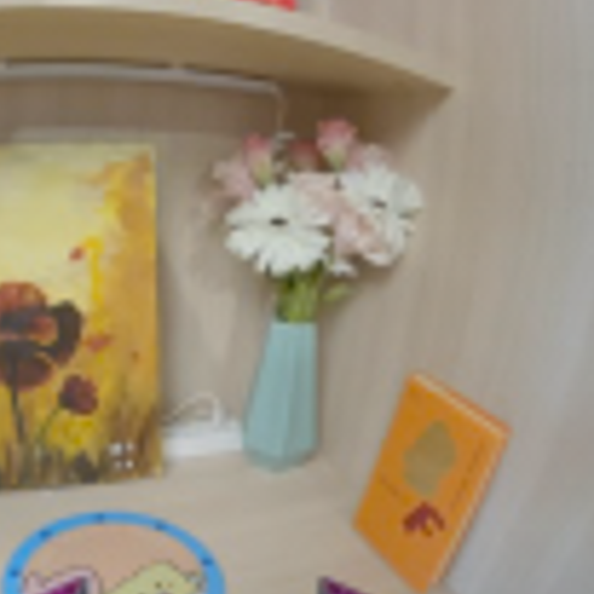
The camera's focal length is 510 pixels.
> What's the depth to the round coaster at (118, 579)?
Around 40.1 cm.
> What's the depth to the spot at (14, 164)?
Around 47.2 cm.
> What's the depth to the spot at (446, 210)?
Around 49.6 cm.
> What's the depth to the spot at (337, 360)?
Around 67.2 cm.
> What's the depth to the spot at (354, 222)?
Around 51.9 cm.
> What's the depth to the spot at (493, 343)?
Around 44.4 cm.
